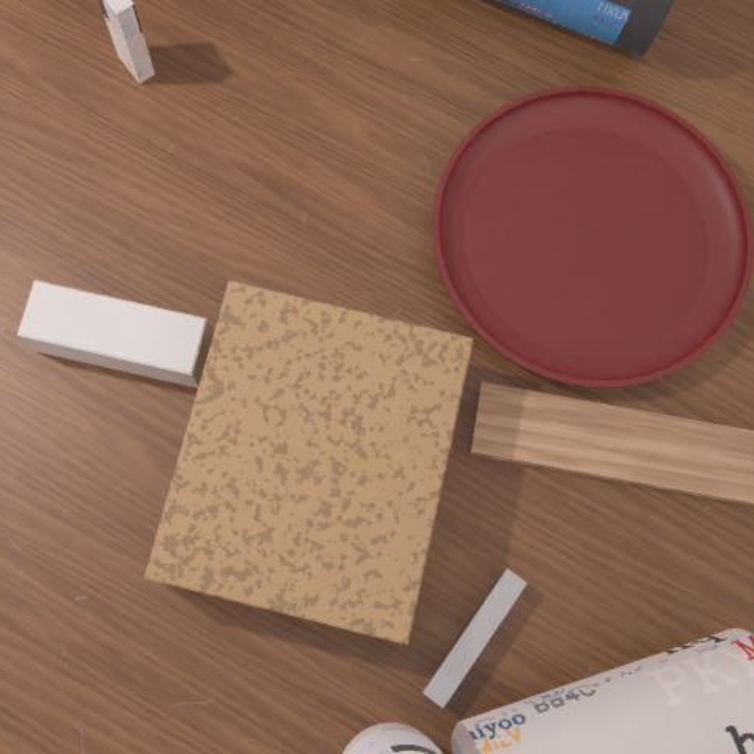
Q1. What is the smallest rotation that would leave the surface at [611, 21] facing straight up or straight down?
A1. About 82 degrees.

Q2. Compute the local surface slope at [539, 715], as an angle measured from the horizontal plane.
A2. About 63 degrees.

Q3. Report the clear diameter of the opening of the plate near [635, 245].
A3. About 14.0cm.

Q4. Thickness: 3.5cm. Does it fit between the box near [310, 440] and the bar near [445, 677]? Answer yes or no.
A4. No.

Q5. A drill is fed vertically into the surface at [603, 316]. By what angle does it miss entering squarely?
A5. About 0 degrees.

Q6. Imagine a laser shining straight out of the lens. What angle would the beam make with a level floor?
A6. About 76 degrees.

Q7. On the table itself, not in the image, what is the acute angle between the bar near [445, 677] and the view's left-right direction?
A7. About 54 degrees.

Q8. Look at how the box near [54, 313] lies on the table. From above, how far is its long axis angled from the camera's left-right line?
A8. About 12 degrees.

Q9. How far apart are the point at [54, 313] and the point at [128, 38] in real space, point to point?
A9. About 12.8cm.

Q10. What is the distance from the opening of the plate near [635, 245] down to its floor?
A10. About 1.0cm.

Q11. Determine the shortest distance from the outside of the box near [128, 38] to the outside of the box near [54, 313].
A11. About 11.4cm.

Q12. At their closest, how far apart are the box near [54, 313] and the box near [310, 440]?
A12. About 0.6cm.

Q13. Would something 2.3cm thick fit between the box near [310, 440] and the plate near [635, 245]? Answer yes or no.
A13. No.

